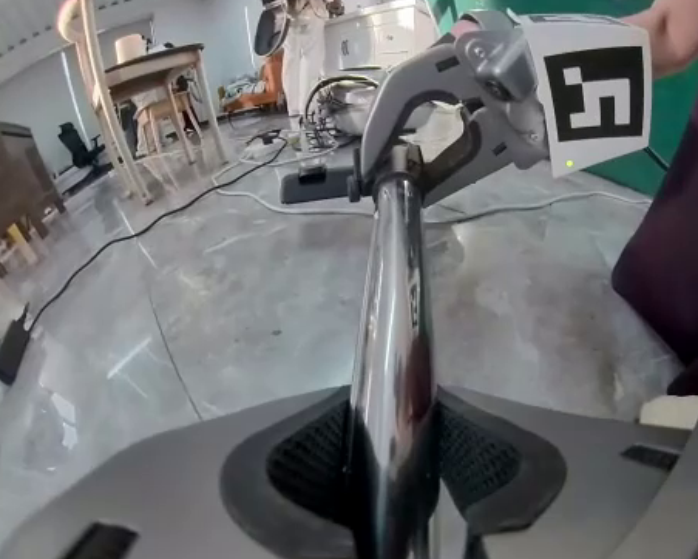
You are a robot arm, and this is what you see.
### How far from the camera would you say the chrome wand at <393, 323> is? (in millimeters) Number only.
93

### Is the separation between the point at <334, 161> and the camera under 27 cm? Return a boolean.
false

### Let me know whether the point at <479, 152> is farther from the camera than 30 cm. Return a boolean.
false

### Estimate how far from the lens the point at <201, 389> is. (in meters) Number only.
0.189

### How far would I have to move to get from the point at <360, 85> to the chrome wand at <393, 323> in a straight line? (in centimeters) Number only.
70.9

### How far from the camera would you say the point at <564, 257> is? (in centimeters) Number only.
23.4

